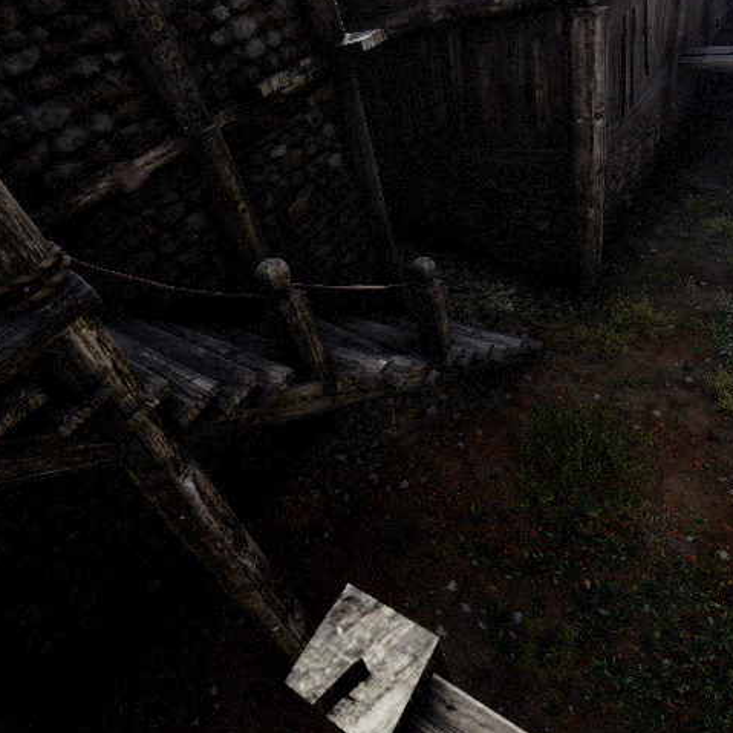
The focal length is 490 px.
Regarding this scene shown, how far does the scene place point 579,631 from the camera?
5580 mm

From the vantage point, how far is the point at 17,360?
241 cm

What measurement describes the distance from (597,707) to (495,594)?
1.34 metres

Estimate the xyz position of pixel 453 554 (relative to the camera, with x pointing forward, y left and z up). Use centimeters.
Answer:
(648, -107, -236)

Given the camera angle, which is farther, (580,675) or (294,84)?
(294,84)

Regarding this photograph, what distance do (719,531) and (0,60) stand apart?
8690 mm

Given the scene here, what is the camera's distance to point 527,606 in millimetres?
5902

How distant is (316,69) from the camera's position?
5.99 metres

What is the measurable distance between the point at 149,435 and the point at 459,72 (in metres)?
8.18

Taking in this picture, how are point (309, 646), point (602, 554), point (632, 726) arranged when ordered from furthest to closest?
1. point (602, 554)
2. point (632, 726)
3. point (309, 646)

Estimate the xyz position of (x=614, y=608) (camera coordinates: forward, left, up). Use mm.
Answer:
(5753, -2679, -2620)

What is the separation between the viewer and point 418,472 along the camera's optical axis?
290 inches

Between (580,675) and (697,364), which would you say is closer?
(580,675)

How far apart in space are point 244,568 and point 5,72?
15.0ft

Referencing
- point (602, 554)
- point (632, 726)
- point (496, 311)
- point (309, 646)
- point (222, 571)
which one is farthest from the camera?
point (496, 311)

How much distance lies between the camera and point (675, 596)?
5.71 meters

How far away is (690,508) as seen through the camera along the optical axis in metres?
6.38

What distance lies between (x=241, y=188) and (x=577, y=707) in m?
6.44

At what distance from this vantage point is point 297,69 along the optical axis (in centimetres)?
582

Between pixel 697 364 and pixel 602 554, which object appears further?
pixel 697 364

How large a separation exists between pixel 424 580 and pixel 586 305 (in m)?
5.79

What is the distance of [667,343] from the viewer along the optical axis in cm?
837

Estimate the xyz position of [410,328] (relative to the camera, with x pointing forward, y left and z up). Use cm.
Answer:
(775, -66, 63)
